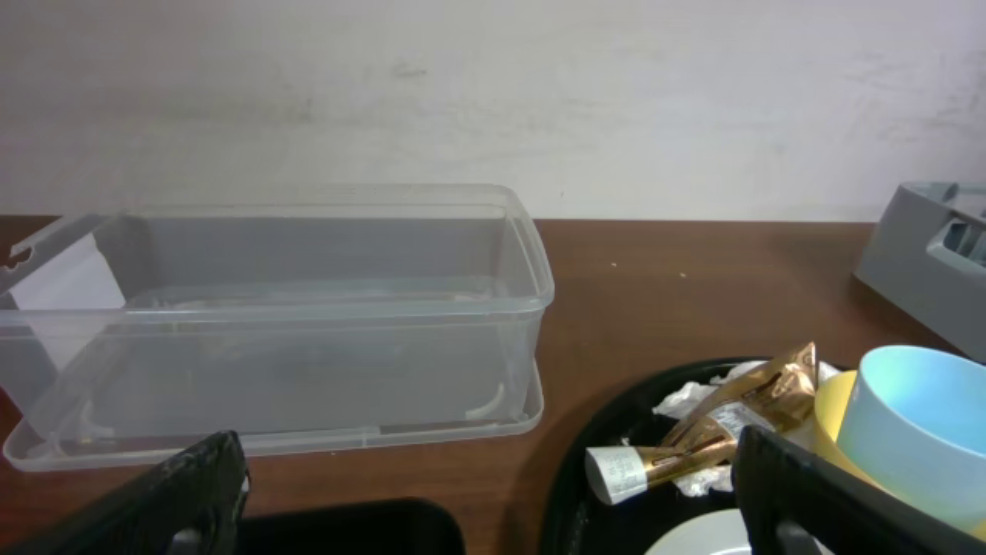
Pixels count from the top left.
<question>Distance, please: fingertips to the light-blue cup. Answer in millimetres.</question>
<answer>Close to 229 mm.</answer>
